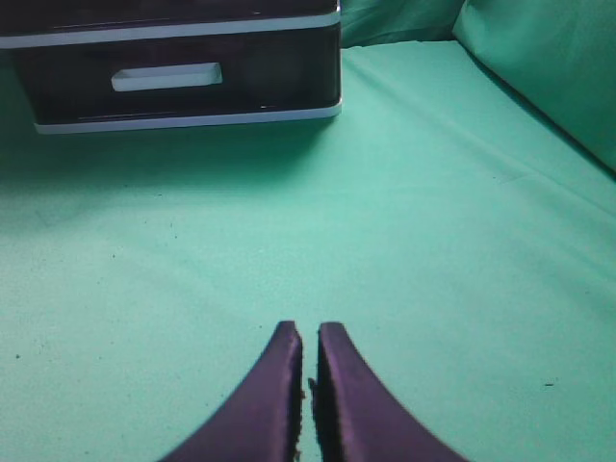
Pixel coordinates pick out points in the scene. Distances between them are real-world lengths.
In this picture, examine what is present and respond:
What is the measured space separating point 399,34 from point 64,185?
0.462m

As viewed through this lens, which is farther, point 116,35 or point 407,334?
point 116,35

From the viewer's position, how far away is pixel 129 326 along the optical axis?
0.964 ft

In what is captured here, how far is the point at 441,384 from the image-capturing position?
0.829 feet

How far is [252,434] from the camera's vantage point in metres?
0.069

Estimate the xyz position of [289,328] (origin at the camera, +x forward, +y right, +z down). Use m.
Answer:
(0.110, -0.005, 0.027)

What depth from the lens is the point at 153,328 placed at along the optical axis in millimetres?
291

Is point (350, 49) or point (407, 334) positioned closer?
point (407, 334)

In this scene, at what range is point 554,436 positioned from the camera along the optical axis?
0.749 feet

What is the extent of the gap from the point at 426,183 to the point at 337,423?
331 mm

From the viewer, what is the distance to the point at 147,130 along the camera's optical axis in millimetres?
497

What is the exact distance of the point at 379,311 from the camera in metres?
0.291

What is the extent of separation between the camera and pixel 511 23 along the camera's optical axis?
503 mm

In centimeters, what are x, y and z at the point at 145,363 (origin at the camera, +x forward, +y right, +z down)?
(27.3, -9.4, 8.6)

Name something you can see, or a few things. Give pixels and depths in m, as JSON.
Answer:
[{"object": "lowest drawer", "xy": [174, 81], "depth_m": 0.451}]

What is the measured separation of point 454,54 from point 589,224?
0.331 m

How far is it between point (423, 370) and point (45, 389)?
0.683 feet

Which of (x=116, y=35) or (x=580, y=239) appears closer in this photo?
(x=580, y=239)
